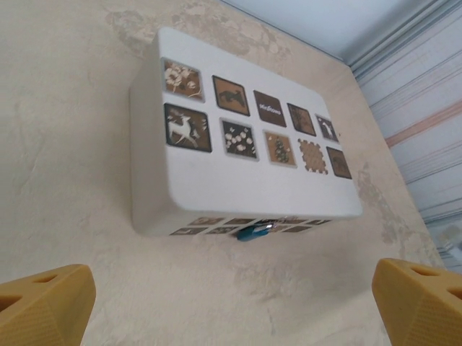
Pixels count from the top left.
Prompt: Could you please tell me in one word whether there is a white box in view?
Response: Yes

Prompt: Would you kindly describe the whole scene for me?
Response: A white box with rounded corners, decorated with brown and black square pictures, rests on a pale, mottled surface. A small blue object is by its lower front edge, and striped fabric hangs at the upper right. Two orange-yellow gripper fingers show at the bottom corners.

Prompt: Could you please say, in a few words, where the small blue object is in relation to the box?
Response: Next to the box's front side

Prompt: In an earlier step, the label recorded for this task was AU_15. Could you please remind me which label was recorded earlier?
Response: The label recorded earlier was AU_15.

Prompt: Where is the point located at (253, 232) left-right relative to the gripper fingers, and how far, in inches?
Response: Right 0.9 inches.

